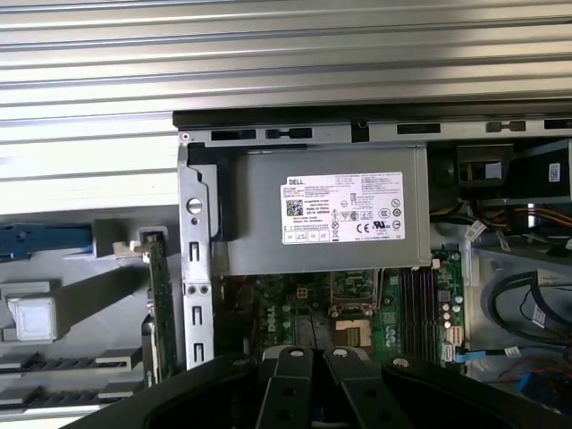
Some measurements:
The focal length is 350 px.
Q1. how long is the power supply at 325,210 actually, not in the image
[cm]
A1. 12.1 centimeters

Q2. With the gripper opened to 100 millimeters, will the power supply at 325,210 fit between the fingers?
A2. Yes

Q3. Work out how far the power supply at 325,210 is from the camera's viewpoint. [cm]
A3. 22.3 centimeters

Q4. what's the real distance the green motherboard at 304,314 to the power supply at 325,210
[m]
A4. 0.174 meters

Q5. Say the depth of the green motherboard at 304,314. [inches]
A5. 14.3 inches

